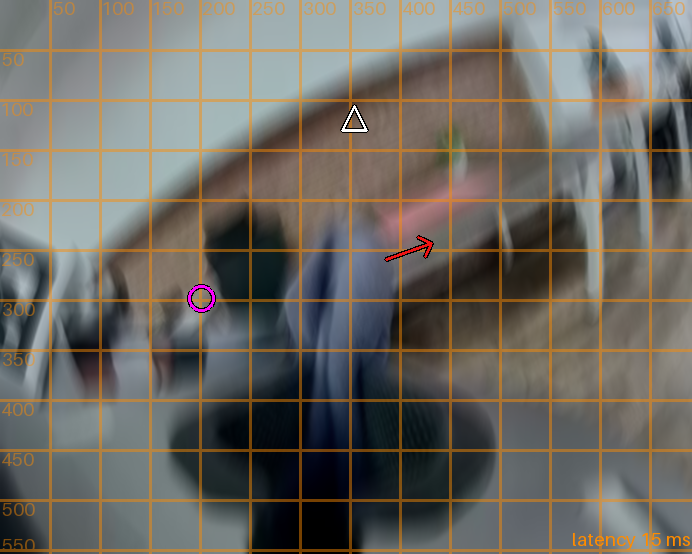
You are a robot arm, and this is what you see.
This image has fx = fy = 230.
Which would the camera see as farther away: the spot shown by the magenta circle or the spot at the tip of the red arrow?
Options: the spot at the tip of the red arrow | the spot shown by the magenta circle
the spot shown by the magenta circle
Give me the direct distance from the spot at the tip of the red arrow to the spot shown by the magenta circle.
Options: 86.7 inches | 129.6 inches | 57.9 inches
57.9 inches
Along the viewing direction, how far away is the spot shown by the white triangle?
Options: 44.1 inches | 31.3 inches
44.1 inches
